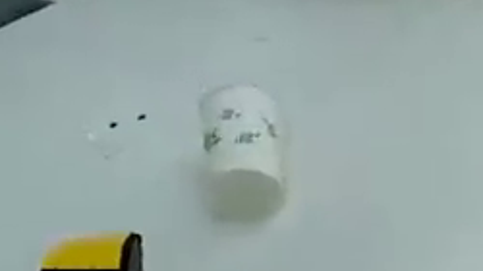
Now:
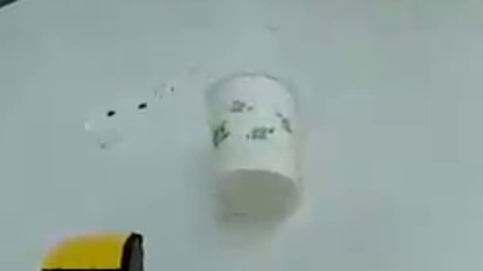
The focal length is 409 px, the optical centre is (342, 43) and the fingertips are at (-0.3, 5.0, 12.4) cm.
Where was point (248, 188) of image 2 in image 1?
[236, 189]
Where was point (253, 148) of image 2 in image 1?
[240, 152]
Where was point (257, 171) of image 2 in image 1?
[243, 171]
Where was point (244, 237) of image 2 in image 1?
[236, 238]
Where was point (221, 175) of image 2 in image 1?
[211, 178]
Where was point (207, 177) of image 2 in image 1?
[200, 182]
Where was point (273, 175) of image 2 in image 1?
[257, 175]
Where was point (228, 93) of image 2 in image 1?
[219, 102]
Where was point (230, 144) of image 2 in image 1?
[220, 148]
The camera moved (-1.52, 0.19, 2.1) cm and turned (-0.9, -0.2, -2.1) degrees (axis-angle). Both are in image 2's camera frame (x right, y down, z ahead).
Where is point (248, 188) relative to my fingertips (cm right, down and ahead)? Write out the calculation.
Match in image 1: (236, 189)
Lens distortion: too large to triangulate
Depth ≈ 24.2 cm
Right of the camera ≈ -5.9 cm
Down from the camera ≈ 9.1 cm
From the fingertips = (right, down, depth) − fingertips = (-5.9, 9.1, 24.2) − (-0.3, 5.0, 12.4) = (-5.6, 4.1, 11.8) cm
Is that point where the fingertips would close? no
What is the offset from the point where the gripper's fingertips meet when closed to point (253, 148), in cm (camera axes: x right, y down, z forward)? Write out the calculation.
Match in image 1: (240, 152)
Lens distortion: too large to triangulate
Depth ≈ 24.5 cm
Right of the camera ≈ -5.6 cm
Down from the camera ≈ 6.5 cm
From the fingertips = (right, down, depth) − fingertips = (-5.6, 6.5, 24.5) − (-0.3, 5.0, 12.4) = (-5.3, 1.5, 12.1) cm
Is that point where the fingertips would close? no
